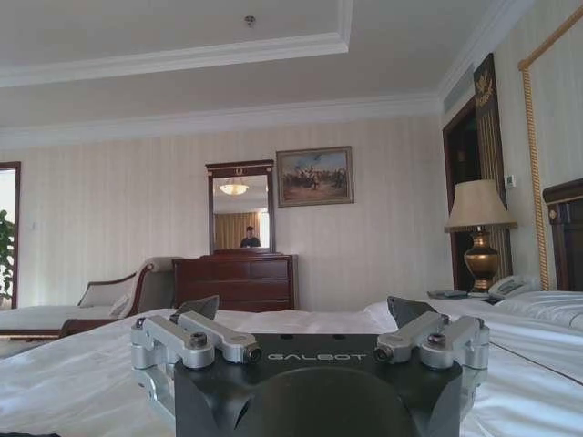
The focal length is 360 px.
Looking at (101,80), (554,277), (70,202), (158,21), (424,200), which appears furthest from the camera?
(70,202)

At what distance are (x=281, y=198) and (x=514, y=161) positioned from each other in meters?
2.16

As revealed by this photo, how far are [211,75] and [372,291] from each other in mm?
2566

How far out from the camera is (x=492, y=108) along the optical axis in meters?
2.52

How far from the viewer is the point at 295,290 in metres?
3.68

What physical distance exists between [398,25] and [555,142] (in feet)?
4.45

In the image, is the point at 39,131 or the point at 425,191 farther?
the point at 39,131

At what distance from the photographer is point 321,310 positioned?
12.005 ft

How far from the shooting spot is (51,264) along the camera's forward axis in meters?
4.04

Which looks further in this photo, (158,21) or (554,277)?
(158,21)

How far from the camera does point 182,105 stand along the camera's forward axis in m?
3.74

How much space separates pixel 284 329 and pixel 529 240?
1704mm

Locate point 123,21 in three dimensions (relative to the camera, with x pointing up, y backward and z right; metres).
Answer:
(1.437, -2.545, -1.183)

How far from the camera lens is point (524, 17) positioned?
6.936 feet

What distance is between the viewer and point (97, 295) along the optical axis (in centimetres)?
381.5

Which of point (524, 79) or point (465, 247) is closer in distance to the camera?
point (524, 79)

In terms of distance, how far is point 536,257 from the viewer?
2082 mm

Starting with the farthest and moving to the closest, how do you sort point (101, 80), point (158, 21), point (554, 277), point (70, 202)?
point (70, 202)
point (101, 80)
point (158, 21)
point (554, 277)

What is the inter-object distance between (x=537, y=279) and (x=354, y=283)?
1790 mm

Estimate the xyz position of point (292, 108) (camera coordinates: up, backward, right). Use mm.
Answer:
(1213, -3859, 53)

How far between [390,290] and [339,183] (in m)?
1.21

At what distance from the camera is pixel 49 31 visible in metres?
2.62

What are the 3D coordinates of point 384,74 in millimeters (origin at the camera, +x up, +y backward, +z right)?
(1346, -3260, 888)
